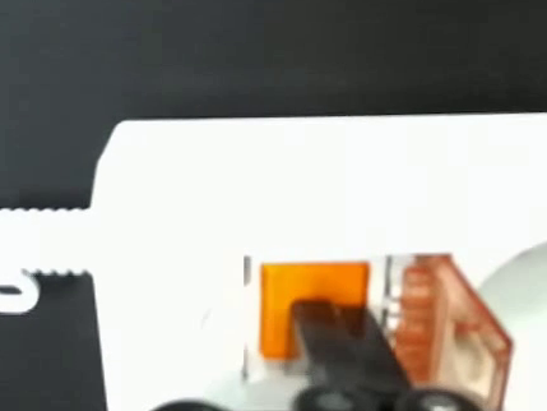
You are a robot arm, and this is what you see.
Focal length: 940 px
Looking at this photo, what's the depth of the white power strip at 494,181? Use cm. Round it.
17 cm.

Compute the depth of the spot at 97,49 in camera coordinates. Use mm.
192 mm.

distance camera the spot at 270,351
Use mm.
178 mm.

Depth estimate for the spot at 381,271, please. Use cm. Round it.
18 cm.

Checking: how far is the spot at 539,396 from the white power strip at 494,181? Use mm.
46 mm.

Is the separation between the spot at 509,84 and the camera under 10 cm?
No.

